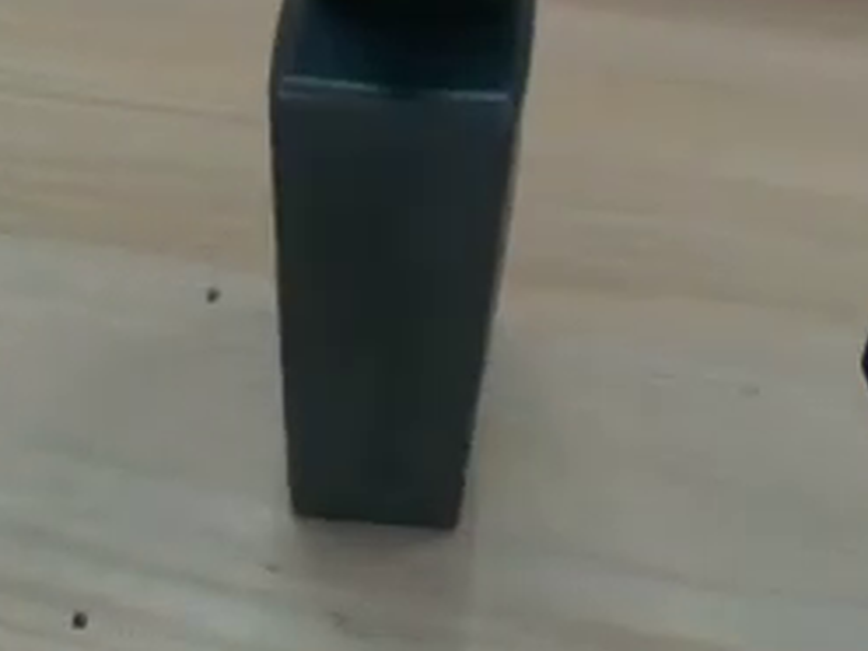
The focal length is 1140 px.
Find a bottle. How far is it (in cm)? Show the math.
Position in the image: (407, 215)
Edge pixels: (272, 124), (516, 147)
Span in the image = sqrt((516 - 272)^2 + (147 - 124)^2) = 245 px
Real span ≈ 3.3 cm
Distance = focal length * real span / span in the image = 1140 * 3.3 / 245 = 15.4 cm
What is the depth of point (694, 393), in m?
0.258
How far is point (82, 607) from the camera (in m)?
0.214
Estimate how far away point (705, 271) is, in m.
0.286
